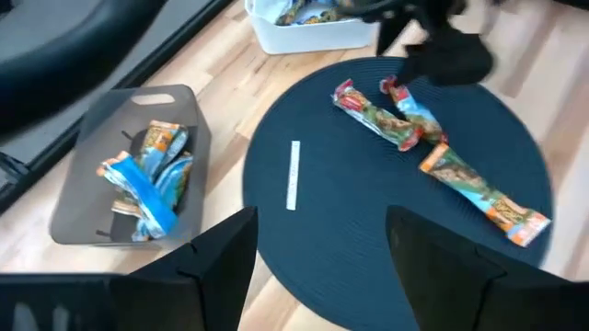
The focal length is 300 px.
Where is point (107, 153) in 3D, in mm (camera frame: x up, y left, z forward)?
(21, 254, 396)

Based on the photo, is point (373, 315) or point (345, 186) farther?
point (345, 186)

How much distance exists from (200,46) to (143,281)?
0.54 meters

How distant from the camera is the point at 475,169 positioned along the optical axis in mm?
374

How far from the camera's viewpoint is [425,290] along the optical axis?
0.261 ft

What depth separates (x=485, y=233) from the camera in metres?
0.34

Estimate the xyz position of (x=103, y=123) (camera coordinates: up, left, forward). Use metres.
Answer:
(0.059, 0.253, 0.388)

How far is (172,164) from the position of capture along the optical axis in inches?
15.48

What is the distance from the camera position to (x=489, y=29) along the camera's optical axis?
1.546 feet

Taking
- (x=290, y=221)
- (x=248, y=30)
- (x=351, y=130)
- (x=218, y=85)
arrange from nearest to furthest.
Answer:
(x=290, y=221)
(x=351, y=130)
(x=218, y=85)
(x=248, y=30)

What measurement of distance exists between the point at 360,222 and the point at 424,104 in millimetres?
198

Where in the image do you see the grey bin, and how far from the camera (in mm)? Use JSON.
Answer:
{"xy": [138, 165], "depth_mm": 366}

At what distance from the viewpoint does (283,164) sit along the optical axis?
403mm

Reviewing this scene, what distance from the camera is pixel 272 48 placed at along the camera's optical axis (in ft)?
1.56

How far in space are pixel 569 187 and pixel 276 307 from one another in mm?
378

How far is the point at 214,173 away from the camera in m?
0.41

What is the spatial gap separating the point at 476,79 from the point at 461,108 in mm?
156

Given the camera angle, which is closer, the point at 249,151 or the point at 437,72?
the point at 437,72
